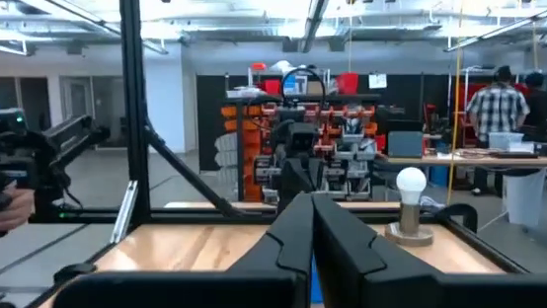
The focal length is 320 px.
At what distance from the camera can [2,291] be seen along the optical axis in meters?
1.953

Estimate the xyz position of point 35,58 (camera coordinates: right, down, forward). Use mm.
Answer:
(-3405, -1361, 4571)

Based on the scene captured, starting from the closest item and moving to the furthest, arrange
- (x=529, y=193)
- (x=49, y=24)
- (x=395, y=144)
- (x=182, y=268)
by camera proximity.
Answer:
(x=182, y=268) → (x=395, y=144) → (x=529, y=193) → (x=49, y=24)

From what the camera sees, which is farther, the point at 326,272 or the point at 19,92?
the point at 19,92

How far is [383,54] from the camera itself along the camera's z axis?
439.3 cm

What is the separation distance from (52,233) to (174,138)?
2.137 metres

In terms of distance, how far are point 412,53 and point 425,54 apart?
0.172 metres

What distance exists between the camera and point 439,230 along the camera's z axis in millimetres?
705

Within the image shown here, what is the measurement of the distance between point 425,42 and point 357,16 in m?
1.010

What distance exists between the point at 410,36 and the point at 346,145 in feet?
9.565

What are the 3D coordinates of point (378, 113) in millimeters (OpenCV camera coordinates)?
(771, -300, 2325)

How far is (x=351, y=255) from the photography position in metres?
0.064

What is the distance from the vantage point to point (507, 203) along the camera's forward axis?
2836mm

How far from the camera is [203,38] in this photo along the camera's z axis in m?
4.562

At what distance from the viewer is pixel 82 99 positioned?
4670 millimetres

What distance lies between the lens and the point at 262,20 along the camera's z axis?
444.0 cm

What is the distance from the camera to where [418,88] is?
13.608ft

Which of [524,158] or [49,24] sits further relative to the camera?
[49,24]

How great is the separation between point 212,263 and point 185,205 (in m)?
0.321

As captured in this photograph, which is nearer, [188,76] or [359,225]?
[359,225]

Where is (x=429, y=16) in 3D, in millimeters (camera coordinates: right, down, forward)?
(2093, -1841, 4196)

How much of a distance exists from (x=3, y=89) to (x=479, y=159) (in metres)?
5.830

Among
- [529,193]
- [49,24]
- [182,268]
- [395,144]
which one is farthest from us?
[49,24]
